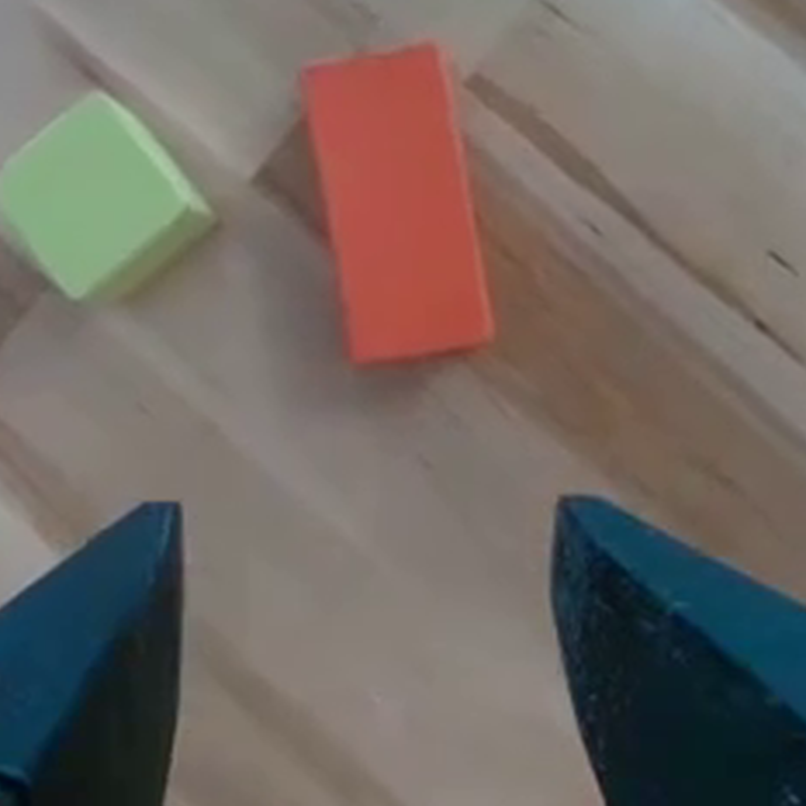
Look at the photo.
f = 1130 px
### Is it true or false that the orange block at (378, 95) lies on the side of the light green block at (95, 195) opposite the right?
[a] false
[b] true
[a] false

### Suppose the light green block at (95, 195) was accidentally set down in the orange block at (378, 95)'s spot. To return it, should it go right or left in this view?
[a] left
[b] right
[a] left

